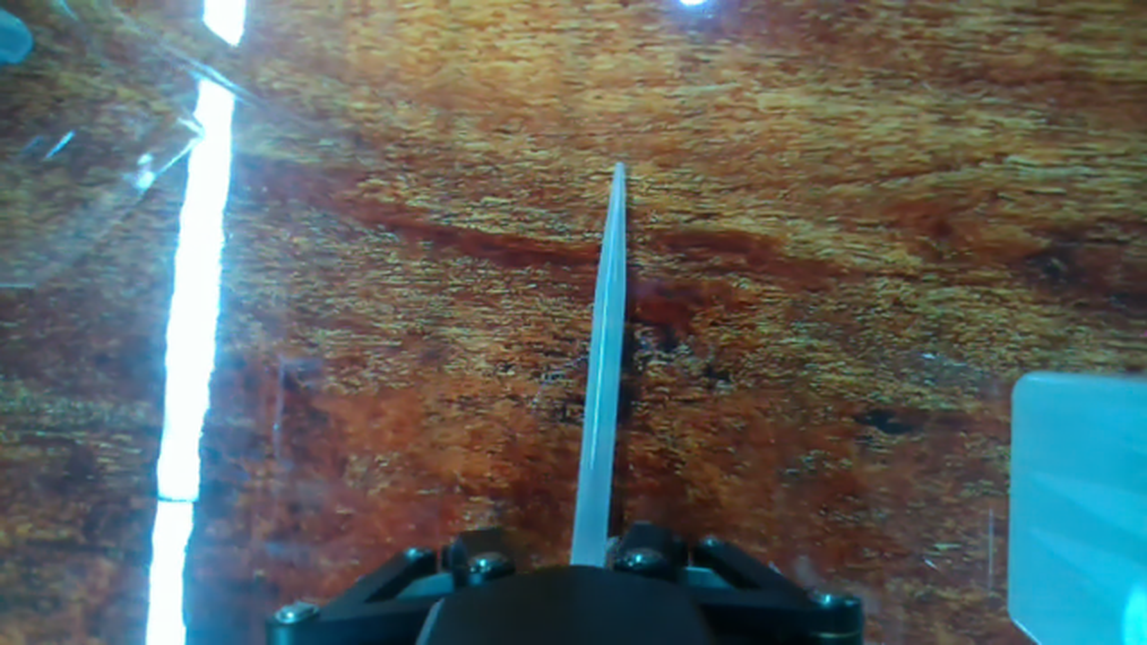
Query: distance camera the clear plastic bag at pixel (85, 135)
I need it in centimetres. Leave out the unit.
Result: 26.9
